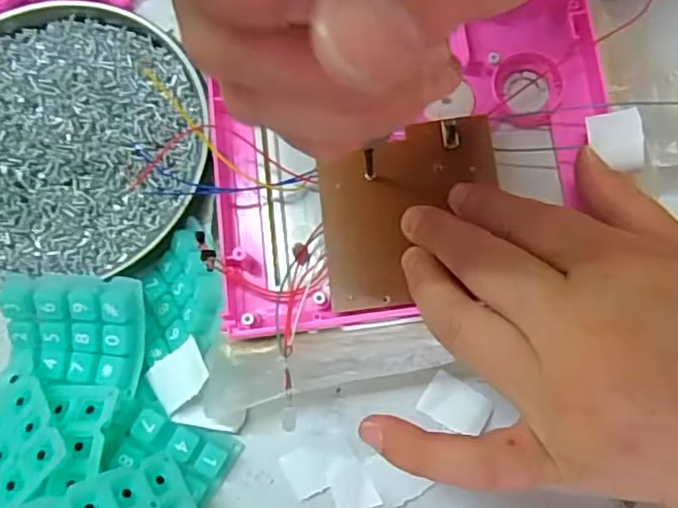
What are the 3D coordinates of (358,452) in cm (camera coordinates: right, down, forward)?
(0.9, 8.5, 26.3)

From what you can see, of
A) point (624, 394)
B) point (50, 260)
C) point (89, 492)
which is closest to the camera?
point (624, 394)

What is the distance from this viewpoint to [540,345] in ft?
0.580

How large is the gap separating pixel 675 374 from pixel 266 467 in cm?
17.1

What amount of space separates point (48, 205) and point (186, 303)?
0.289 ft

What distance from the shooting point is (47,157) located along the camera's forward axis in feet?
0.995

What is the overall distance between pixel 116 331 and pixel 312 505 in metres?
0.108

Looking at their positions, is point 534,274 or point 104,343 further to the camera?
point 104,343

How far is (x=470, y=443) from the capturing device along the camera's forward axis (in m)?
0.183

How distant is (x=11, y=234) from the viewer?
0.971 ft

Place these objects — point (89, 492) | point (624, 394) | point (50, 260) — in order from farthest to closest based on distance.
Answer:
point (50, 260), point (89, 492), point (624, 394)

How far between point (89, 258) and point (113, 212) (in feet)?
0.079

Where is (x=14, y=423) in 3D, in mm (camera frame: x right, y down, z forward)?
(-121, 64, 247)

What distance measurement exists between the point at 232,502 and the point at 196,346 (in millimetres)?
68

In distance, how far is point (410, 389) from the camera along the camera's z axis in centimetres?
27.0

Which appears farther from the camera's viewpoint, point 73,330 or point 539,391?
point 73,330

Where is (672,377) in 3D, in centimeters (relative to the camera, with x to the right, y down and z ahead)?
(9.4, 3.5, 16.5)

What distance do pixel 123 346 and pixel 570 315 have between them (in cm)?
17.7

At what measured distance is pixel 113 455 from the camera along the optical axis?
10.09 inches

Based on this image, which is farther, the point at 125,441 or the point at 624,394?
the point at 125,441

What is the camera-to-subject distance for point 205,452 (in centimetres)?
26.2

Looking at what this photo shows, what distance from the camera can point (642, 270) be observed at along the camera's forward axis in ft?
0.553

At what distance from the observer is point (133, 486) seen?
240 mm
